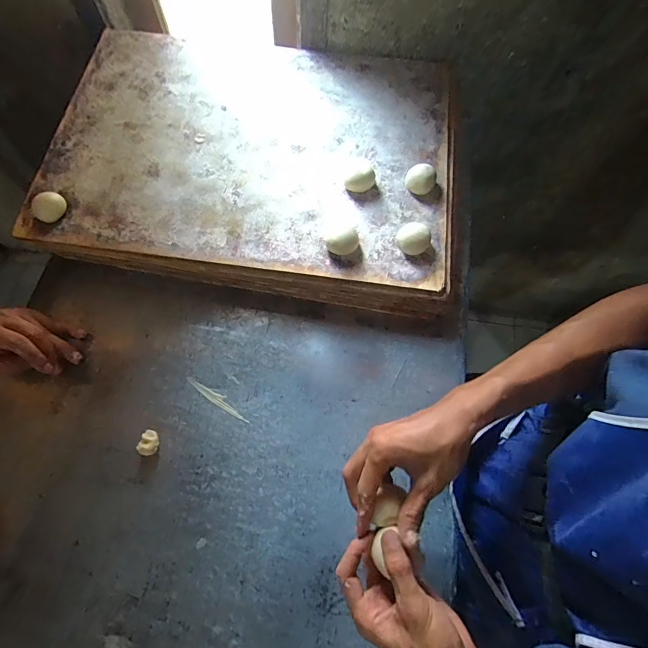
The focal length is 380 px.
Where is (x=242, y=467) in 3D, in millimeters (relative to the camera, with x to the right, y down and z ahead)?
(-102, 176, 471)

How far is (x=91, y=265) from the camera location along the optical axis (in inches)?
22.55

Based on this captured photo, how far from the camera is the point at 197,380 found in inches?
19.88

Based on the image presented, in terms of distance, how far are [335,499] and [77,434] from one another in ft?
1.103

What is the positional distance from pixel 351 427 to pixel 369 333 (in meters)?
0.133

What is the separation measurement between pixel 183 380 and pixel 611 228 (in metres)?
1.145

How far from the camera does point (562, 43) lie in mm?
621

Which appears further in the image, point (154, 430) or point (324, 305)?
point (324, 305)

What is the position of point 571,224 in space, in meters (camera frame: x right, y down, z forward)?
(0.657, -0.266, 1.033)

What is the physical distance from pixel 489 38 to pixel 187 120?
506 mm

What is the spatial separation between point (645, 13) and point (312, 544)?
860 millimetres

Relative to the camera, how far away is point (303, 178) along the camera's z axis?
549 mm

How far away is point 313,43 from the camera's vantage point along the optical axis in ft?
2.108

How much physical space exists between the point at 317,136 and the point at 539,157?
1.824 ft

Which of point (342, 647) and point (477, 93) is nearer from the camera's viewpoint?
point (342, 647)

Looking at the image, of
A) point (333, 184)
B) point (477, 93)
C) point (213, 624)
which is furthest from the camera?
point (477, 93)

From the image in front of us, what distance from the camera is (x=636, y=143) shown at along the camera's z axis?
77.7 cm

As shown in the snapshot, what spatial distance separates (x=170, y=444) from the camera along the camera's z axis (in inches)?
18.81

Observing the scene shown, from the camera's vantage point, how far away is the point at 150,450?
46.7 cm

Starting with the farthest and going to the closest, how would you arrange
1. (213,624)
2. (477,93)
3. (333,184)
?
(477,93), (333,184), (213,624)

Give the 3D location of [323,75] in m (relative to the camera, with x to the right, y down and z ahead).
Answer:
(-0.002, -0.415, 0.623)

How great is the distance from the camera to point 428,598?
13.03 inches
